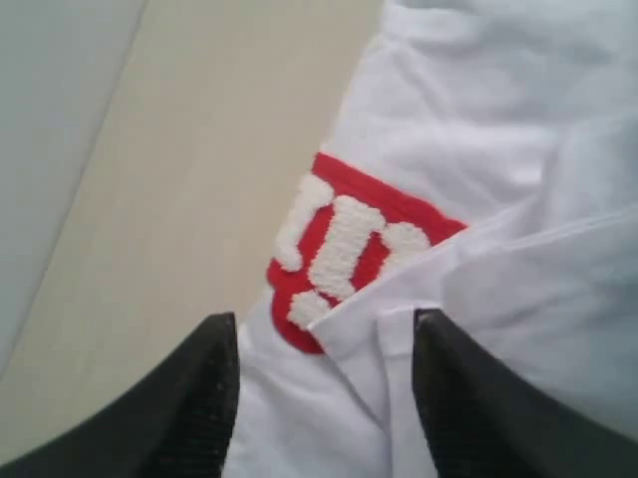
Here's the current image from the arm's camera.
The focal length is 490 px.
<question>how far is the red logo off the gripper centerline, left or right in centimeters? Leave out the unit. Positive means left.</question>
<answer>-1.4</answer>
